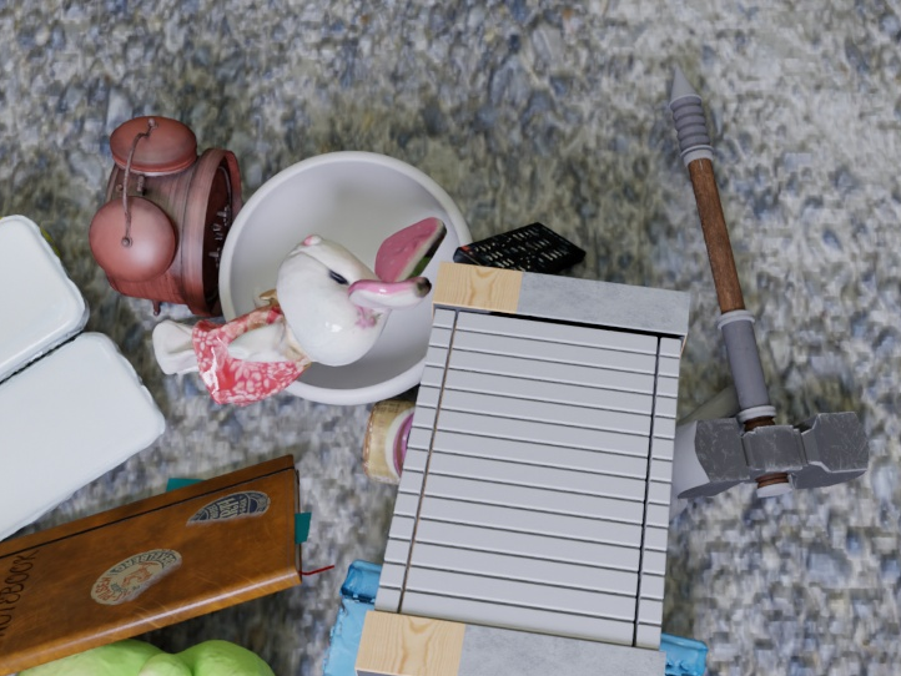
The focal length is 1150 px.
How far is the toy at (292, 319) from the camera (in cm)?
71.6
